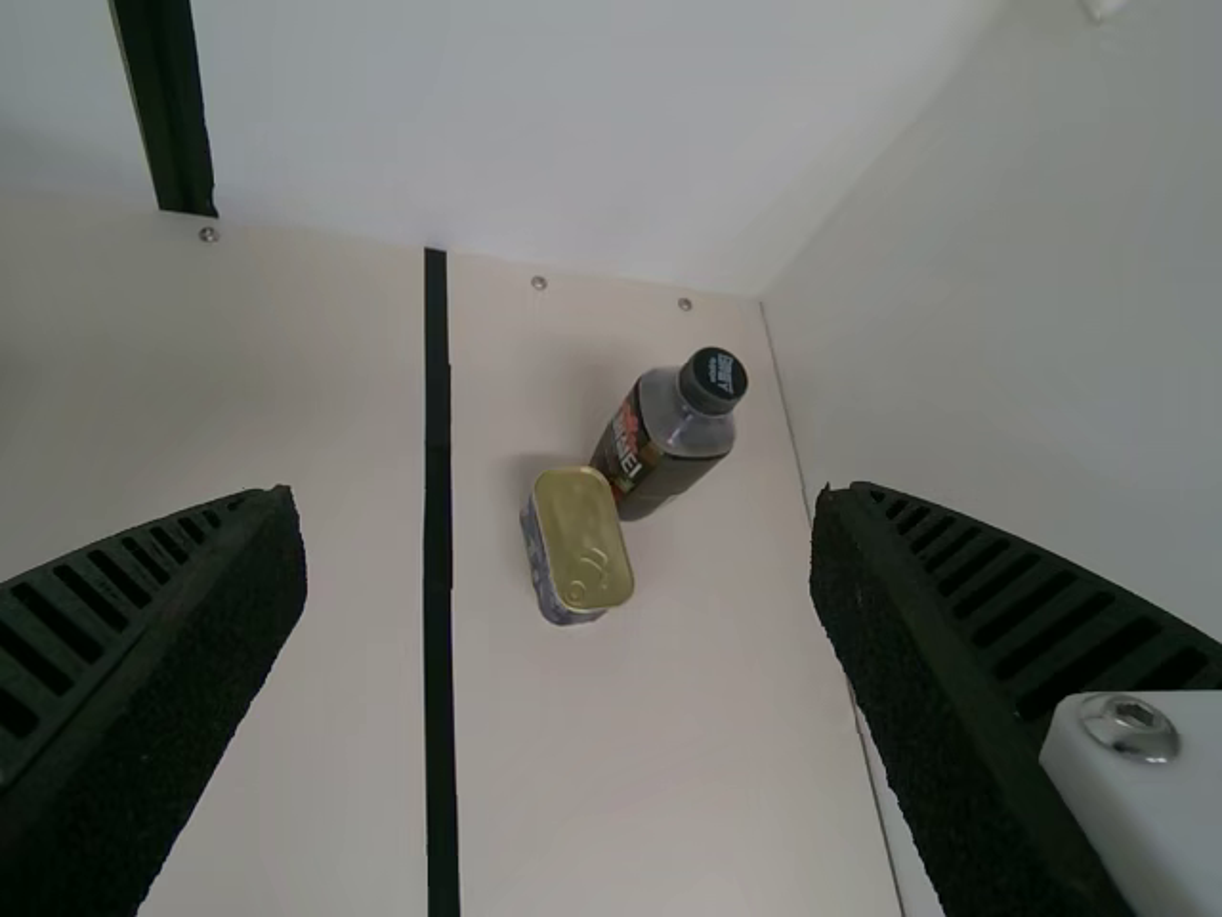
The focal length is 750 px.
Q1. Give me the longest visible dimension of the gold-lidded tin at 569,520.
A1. 10.5 centimetres

